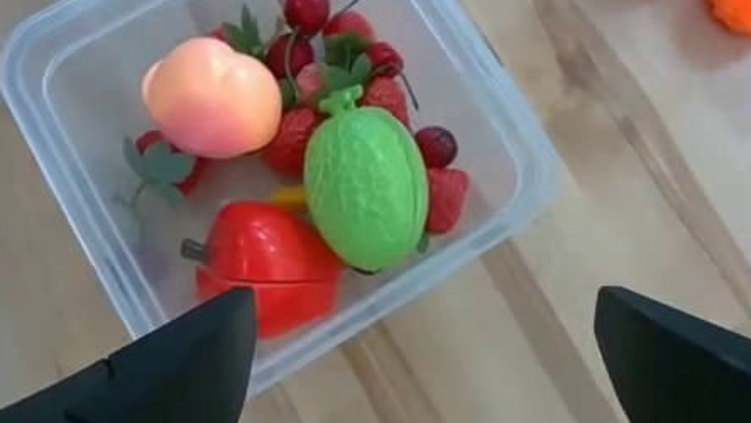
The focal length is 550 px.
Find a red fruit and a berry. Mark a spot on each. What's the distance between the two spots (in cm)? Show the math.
Red fruit: at (450, 181), depth ≈ 25.4 cm
Berry: at (435, 141), depth ≈ 25.8 cm
Offset across the image ≈ 2.0 cm
Depth offset = 25.8 - 25.4 = 0.4 cm
Distance = √(offset across the image² + depth offset²) = √(2.0² + 0.4²) = 2.0 cm
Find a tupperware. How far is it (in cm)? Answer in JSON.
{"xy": [51, 68], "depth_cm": 22.4}
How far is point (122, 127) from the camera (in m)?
0.276
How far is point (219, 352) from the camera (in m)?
0.085
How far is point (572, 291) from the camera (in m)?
0.273
